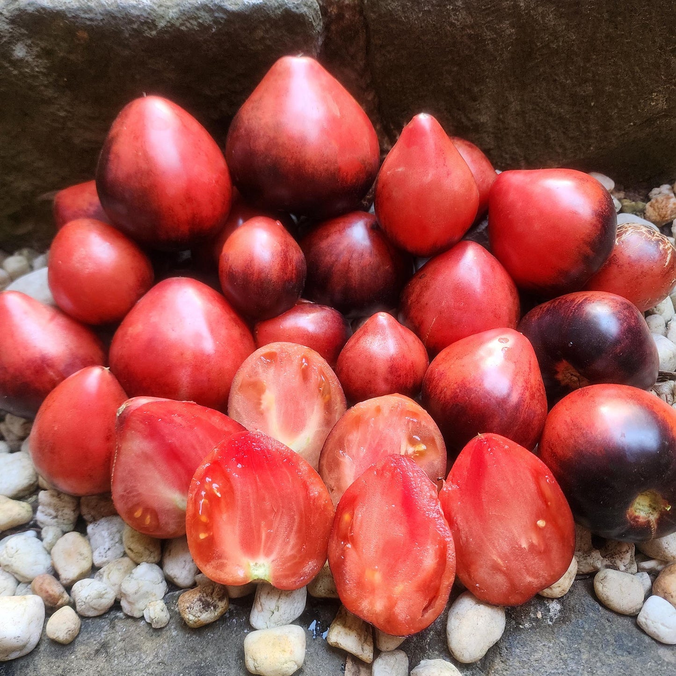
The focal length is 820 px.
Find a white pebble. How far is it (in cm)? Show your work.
Position in the image: (142, 589)
Opposite edges: (125, 612), (158, 566)
Apparent size = √((158 − 125)² + (612 − 566)²) = 57 px
Actual size ≈ 2.7 cm
Distance from the camera = focal length × actual size / apparent size = 820 × 2.7 / 57 = 38.8 cm
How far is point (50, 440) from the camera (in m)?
0.41
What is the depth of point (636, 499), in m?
0.39
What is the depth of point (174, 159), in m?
0.43
